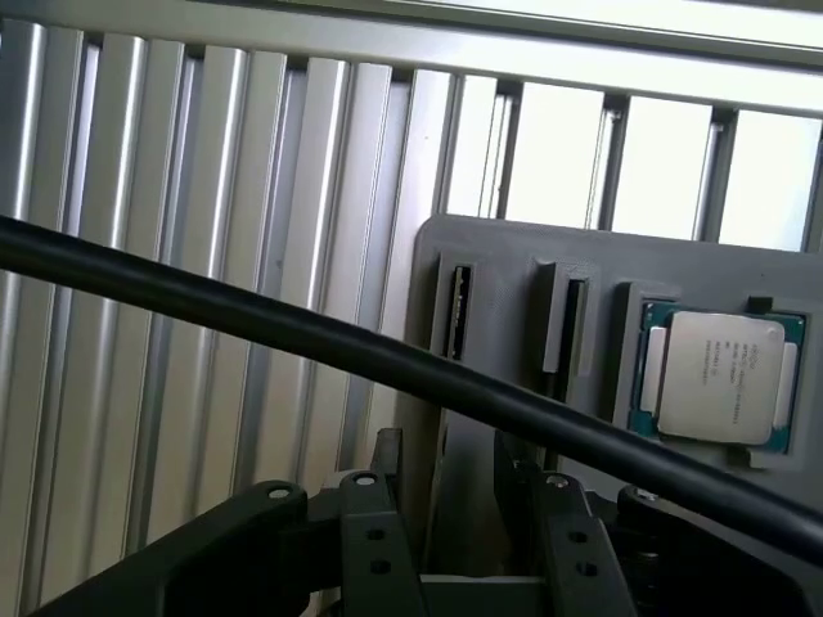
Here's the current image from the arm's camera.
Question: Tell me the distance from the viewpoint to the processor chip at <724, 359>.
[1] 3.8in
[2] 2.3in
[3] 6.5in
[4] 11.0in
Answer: [3]

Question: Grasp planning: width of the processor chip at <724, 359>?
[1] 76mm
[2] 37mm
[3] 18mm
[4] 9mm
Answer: [2]

